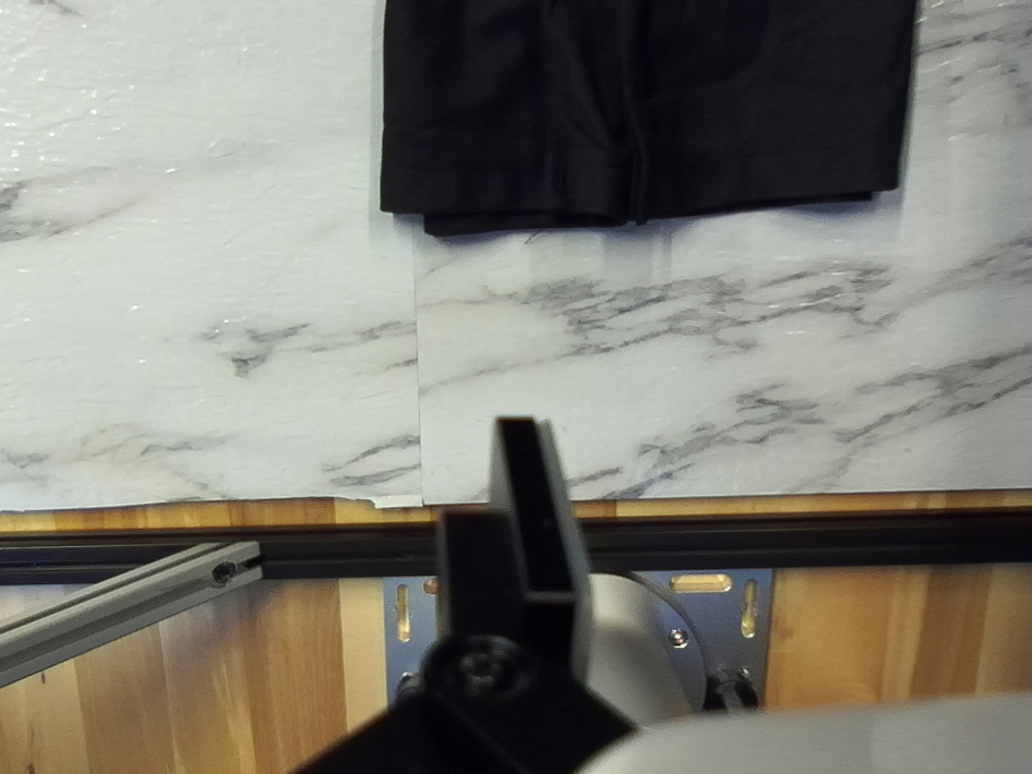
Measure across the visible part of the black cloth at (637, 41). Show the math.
Physical size ≈ 20.8 cm
Endpoints: (384, 41), (911, 41)
Apparent size = 911 − 384 = 527 px
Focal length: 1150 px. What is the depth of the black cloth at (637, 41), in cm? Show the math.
Distance = focal length × physical size ÷ apparent size = 1150 × 20.8 ÷ 527 = 45.4 cm
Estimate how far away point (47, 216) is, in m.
0.501
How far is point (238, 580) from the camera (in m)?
0.535
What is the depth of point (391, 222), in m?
0.497
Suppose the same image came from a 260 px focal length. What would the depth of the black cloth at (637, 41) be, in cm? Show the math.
Distance = focal length × physical size ÷ apparent size = 260 × 20.8 ÷ 527 = 10.3 cm
